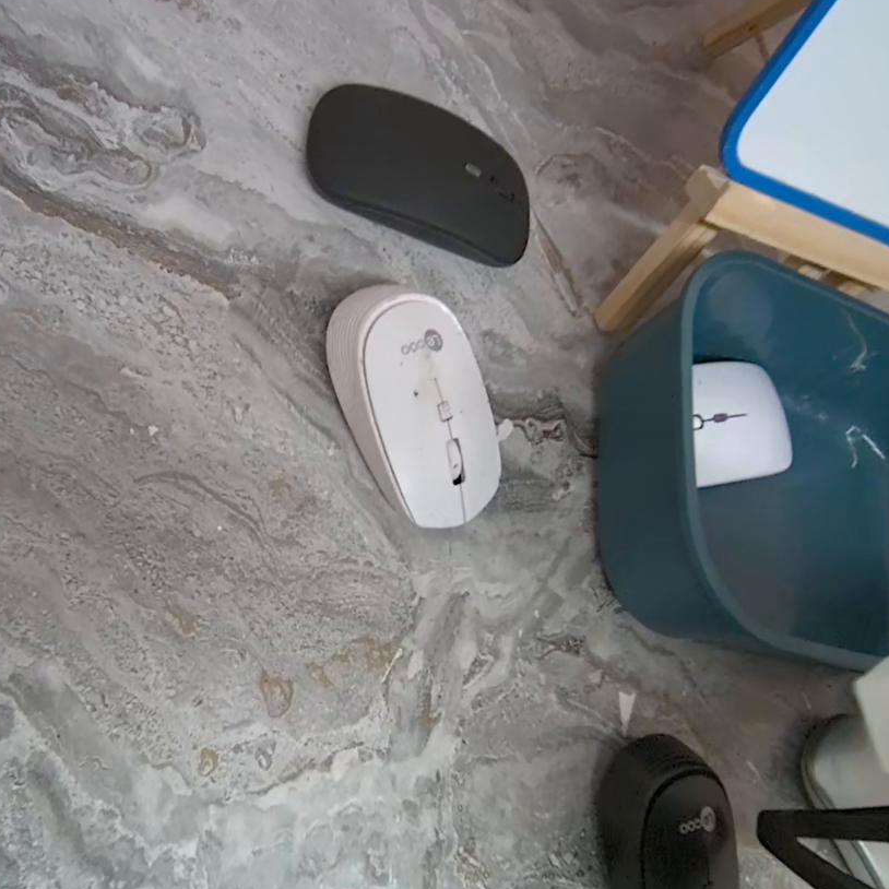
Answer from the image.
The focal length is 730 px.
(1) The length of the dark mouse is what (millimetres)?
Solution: 106
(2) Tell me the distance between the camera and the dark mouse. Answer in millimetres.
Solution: 313
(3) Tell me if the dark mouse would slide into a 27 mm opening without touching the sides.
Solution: no
